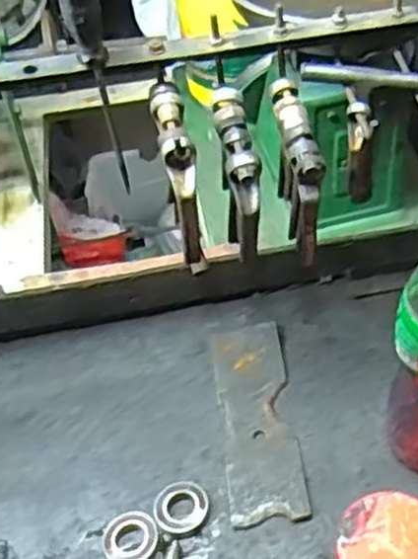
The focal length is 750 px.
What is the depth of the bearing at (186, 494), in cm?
65.1
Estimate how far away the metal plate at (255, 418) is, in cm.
70.9
